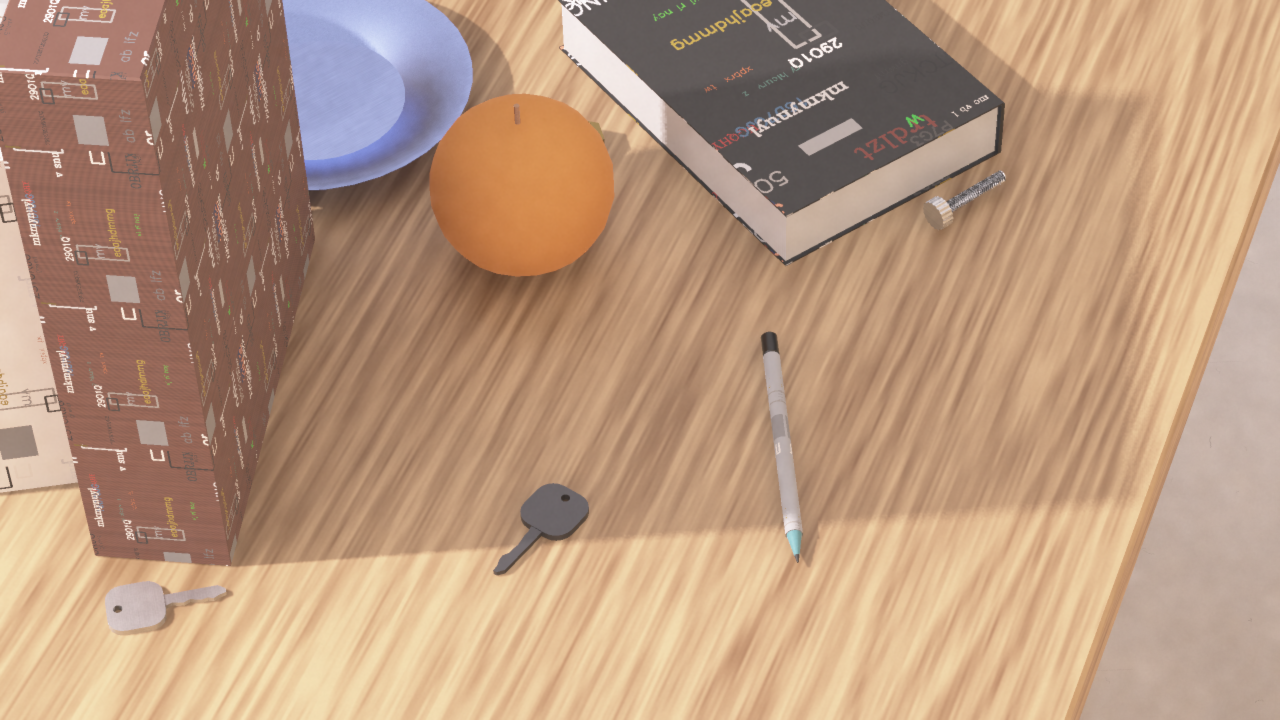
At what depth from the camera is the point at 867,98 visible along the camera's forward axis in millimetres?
1488

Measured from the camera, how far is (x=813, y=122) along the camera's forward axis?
1.478 meters

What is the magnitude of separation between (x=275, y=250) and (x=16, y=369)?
13.0 centimetres

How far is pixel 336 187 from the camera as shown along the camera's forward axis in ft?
4.854

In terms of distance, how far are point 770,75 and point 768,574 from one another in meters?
0.273

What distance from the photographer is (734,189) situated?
1474 mm

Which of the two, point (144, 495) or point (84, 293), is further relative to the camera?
point (144, 495)

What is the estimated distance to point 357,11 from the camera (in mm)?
1569

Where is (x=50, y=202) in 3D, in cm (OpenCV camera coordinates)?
(-21.9, -5.8, 120.0)

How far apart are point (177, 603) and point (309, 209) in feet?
0.705

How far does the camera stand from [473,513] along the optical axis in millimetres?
1367

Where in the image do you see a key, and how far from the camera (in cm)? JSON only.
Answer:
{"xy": [546, 520], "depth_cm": 135.9}

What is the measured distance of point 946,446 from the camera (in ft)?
4.548

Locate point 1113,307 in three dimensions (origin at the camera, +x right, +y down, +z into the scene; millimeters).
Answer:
(211, -23, 1440)

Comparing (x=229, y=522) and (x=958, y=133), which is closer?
(x=229, y=522)

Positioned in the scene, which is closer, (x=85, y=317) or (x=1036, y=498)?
(x=85, y=317)

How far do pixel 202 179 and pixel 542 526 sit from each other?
0.217 metres

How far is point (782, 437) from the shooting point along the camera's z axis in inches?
54.41
